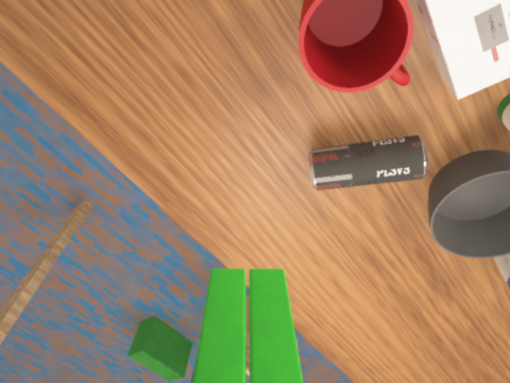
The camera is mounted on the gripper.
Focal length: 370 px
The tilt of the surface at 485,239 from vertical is 11°.
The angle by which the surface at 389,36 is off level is 89°.
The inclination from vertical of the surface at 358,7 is 90°.
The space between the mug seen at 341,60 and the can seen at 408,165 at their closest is 3.6 inches.
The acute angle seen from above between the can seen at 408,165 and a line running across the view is 13°.
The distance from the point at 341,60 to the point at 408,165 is 5.8 inches.
